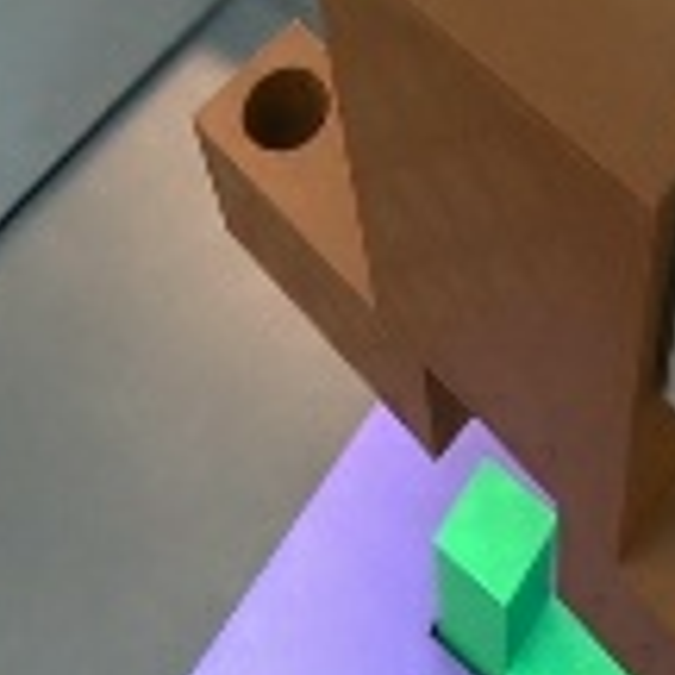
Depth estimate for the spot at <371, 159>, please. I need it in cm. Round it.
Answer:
I'd estimate 16 centimeters.
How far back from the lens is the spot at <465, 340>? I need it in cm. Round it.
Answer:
It's about 16 centimeters away.
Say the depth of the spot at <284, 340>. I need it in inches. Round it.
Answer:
About 19 inches from the camera.
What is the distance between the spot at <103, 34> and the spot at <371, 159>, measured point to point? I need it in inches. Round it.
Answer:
Roughly 17 inches in a straight line.
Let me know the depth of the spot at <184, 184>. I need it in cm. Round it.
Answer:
Its depth is about 54 centimeters.
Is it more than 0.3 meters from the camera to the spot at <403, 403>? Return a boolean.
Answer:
False
